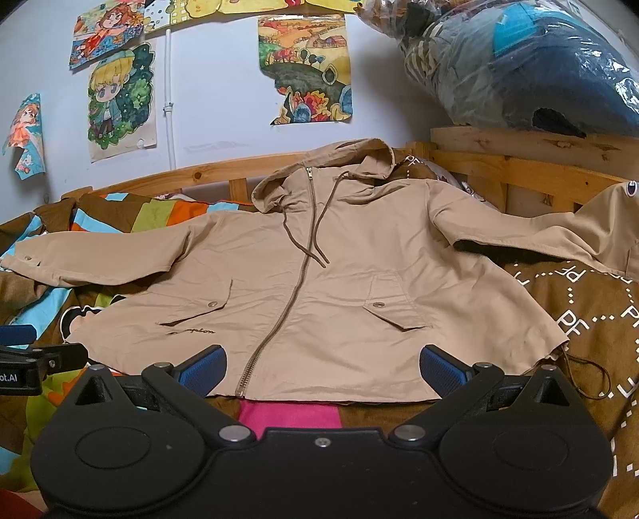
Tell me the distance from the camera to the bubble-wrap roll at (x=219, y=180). Not in view.
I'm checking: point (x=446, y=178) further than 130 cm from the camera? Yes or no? No.
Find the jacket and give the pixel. (x=340, y=280)
